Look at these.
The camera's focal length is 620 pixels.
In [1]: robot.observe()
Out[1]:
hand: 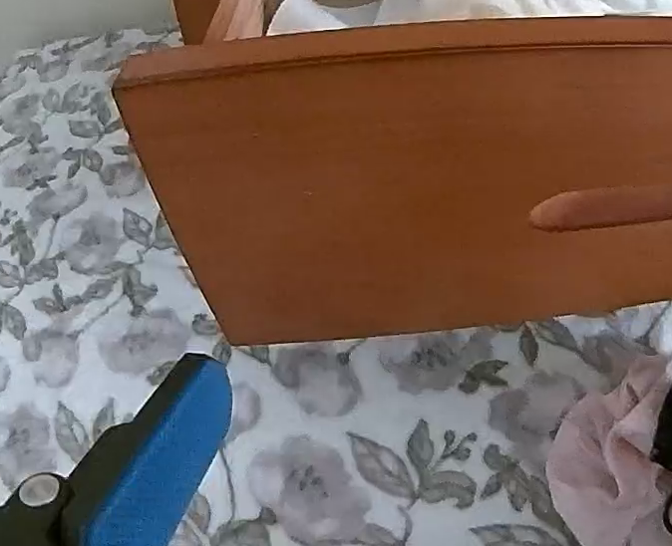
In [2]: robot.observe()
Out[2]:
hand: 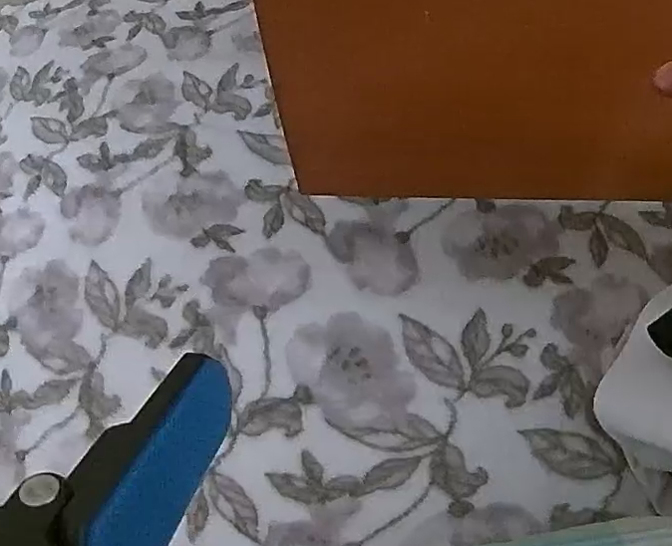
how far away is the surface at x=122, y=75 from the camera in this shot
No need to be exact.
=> 20 inches
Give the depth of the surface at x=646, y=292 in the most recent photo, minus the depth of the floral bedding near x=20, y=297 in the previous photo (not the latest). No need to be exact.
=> -6 inches
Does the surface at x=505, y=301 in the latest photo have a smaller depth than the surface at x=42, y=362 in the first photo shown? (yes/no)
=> Yes
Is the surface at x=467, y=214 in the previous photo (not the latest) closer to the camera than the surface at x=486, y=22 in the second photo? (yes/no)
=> No
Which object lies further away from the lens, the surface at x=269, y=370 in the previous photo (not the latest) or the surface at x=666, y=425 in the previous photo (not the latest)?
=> The surface at x=269, y=370 in the previous photo (not the latest)
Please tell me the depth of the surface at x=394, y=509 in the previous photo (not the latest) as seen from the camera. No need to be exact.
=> 14 inches
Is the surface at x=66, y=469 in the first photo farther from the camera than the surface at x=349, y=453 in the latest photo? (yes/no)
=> Yes
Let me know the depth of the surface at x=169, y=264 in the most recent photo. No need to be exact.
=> 16 inches
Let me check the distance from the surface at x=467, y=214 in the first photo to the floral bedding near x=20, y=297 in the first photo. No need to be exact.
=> 17 inches
